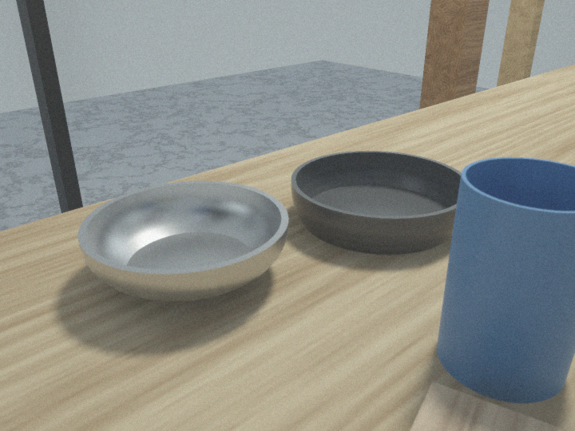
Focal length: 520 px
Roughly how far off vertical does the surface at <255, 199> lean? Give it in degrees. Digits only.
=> 4
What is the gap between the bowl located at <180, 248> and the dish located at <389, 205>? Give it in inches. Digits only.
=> 0.7
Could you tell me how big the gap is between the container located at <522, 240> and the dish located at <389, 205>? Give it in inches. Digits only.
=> 1.9
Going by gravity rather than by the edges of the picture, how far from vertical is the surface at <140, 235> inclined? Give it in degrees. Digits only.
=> 55
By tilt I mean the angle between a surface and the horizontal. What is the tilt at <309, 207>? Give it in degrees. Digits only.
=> 88
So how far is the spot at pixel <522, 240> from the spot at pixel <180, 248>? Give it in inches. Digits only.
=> 6.1
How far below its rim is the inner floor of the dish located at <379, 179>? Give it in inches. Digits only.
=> 0.8
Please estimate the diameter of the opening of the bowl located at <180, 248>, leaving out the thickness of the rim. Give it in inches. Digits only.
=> 3.3
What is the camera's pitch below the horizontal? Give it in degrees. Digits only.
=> 26
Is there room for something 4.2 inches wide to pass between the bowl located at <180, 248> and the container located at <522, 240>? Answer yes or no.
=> no
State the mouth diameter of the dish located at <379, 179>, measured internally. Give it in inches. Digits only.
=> 3.5
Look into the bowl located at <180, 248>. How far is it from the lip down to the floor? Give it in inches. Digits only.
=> 0.8
